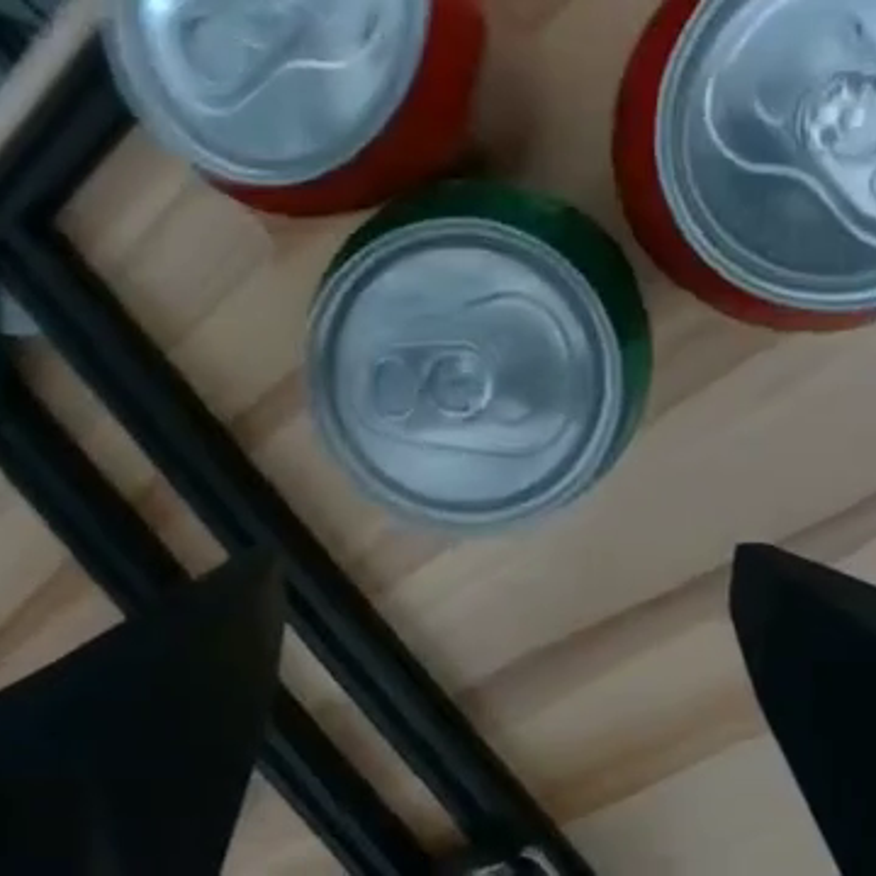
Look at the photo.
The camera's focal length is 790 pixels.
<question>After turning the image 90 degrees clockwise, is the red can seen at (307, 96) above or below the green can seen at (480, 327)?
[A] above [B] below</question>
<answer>[A] above</answer>
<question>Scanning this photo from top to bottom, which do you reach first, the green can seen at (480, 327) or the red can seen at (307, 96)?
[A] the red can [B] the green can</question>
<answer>[A] the red can</answer>
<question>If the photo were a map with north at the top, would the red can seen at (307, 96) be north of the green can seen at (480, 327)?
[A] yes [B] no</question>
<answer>[A] yes</answer>
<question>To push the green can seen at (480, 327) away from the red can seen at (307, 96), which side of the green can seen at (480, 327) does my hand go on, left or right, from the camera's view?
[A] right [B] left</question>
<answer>[B] left</answer>
